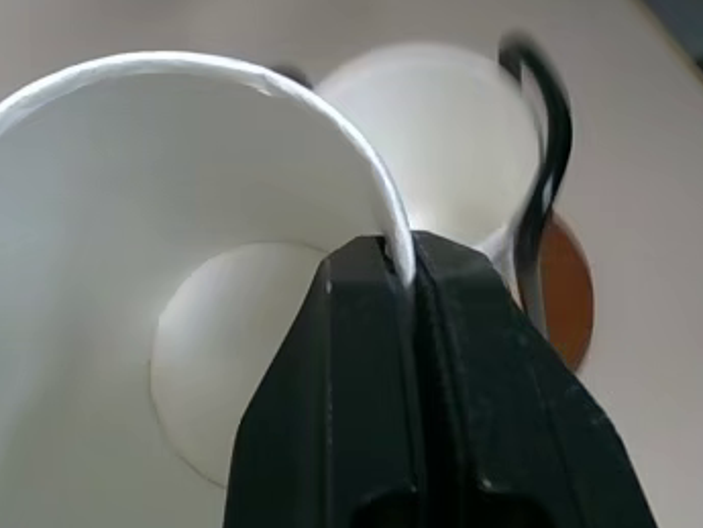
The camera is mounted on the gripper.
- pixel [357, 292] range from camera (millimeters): 76
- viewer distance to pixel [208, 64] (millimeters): 82
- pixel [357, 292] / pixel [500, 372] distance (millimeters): 15
